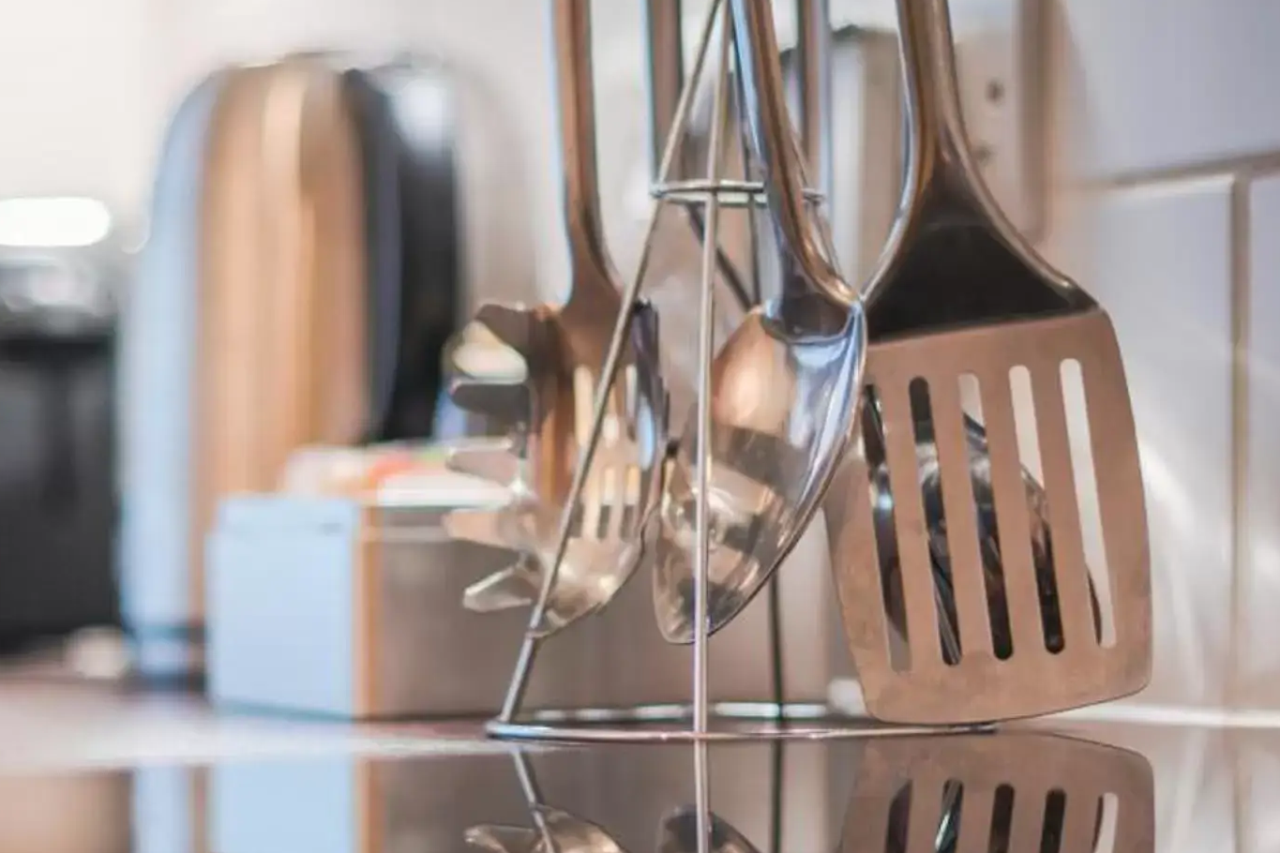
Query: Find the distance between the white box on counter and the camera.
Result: 1.27 m
